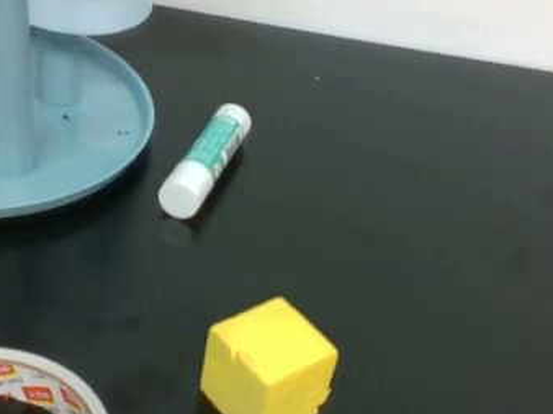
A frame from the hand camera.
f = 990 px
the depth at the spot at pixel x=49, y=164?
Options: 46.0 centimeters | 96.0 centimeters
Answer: 46.0 centimeters
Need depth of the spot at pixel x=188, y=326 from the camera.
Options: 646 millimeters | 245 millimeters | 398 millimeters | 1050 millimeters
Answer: 398 millimeters
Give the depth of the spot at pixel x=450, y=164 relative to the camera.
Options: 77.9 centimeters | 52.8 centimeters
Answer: 52.8 centimeters
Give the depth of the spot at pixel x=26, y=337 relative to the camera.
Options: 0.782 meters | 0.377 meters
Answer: 0.377 meters
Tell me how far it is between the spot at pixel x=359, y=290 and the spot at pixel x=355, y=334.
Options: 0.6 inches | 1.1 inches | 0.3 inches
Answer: 1.1 inches
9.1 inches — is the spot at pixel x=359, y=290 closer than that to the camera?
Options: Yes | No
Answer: No
